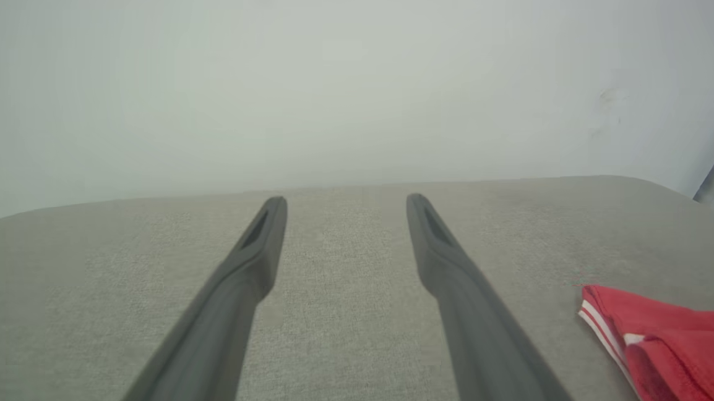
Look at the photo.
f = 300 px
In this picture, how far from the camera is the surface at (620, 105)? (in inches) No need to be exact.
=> 26
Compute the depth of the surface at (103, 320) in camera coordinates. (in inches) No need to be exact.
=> 10
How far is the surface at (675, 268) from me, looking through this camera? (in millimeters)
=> 312
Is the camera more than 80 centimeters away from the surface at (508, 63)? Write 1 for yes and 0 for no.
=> 0
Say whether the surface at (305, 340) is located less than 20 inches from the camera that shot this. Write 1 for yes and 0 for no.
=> 1
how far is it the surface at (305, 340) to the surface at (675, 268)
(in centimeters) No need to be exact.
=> 39
